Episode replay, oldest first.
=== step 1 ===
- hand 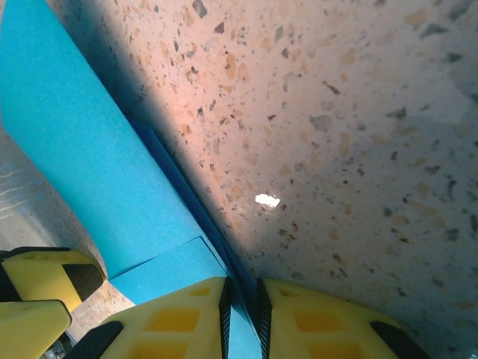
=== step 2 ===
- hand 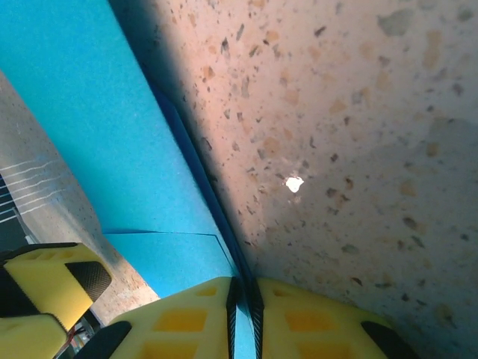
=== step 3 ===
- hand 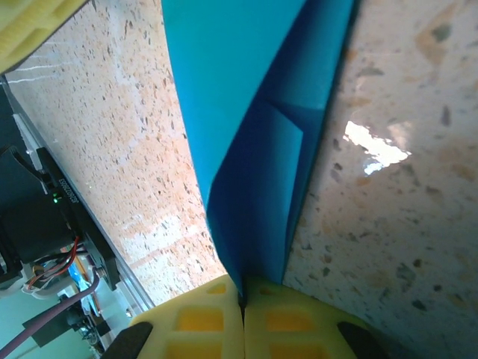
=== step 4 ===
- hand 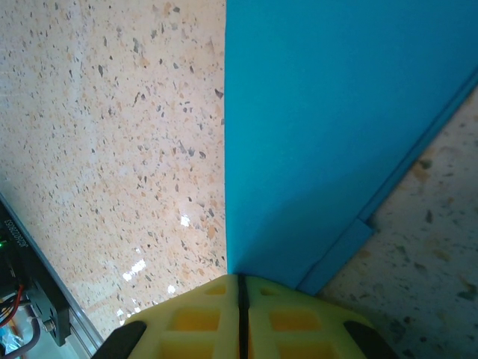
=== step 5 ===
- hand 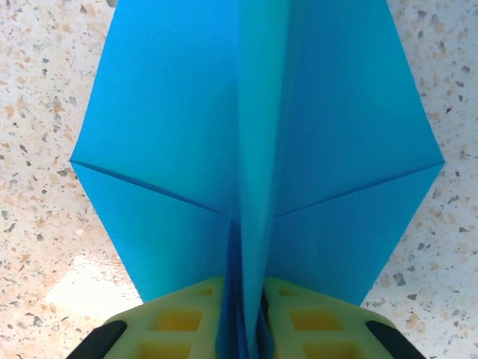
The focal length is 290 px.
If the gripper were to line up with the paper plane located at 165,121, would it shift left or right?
To bring the tool in line with the paper plane located at 165,121, nudge it left.

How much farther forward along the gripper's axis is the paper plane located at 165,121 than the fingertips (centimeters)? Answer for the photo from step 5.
Counting only the direction the gripper points, the paper plane located at 165,121 is ahead of the jaw tips by 1.5 centimetres.

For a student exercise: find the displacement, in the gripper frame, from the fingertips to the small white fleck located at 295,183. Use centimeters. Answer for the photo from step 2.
Relative to the gripper's fingertips, the small white fleck located at 295,183 is positioned 1.1 centimetres to the right, 4.2 centimetres up and 0.8 centimetres back.

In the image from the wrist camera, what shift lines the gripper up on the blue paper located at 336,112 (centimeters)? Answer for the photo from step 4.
Aiming the tool tip at the blue paper located at 336,112 without moving forward requires 1.8 centimetres to the right and 5.9 centimetres up.

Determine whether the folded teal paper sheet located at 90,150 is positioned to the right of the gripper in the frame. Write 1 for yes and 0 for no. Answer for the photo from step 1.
0

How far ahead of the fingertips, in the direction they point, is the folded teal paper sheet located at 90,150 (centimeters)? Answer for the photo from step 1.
The axial distance from the jaws to the folded teal paper sheet located at 90,150 is 4.8 centimetres.

